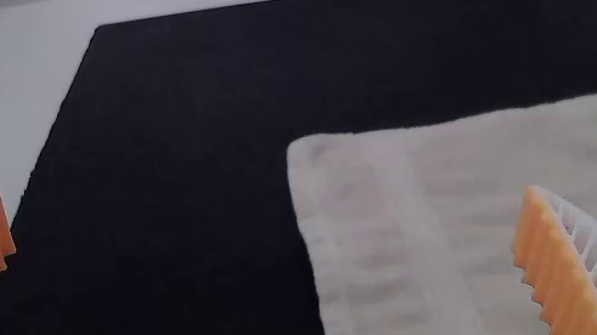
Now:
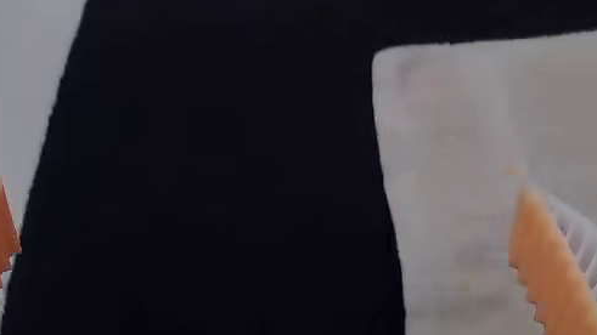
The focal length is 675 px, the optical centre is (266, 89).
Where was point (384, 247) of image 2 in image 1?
[298, 258]
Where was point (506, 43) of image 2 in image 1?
[402, 130]
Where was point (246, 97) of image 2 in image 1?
[184, 173]
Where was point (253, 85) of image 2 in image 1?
[190, 166]
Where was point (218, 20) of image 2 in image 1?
[162, 128]
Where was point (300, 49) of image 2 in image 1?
[230, 143]
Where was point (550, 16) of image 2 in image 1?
[441, 112]
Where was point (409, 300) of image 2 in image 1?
[320, 290]
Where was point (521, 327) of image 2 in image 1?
[422, 303]
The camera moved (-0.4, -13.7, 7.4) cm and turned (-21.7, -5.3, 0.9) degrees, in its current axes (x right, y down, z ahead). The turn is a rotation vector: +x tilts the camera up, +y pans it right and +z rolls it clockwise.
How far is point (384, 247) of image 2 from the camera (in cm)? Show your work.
Match in image 1: (298, 258)
Lens distortion: small
Corrected for the turn = (298, 258) rotated by (21.7, 5.3, -0.9) degrees = (361, -2)
Disparity in y = -2 - 247 = -249 px
Pixels from centre = -2 - 89 = -91 px
Depth = (focal length * move down - pixels from centre * move ahead) / disparity = (675 * (-13.7) - (-91) * 7.4) / (-249) = (-9247.5 - (-673.4)) / (-249) = -8574.1 / (-249) = 34.4 cm
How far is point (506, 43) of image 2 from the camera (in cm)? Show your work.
Match in image 1: (402, 130)
Lens distortion: too large to triangulate
Estimated depth ~ 42.7 cm
